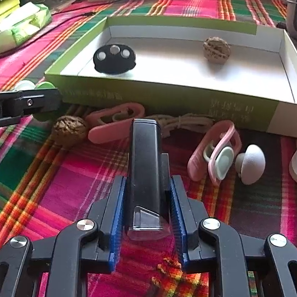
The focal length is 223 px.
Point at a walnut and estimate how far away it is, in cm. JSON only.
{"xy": [70, 130], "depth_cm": 16.1}
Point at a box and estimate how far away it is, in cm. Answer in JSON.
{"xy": [183, 101], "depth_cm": 16.5}
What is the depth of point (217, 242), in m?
0.068
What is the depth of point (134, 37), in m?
0.293
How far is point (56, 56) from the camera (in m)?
0.294
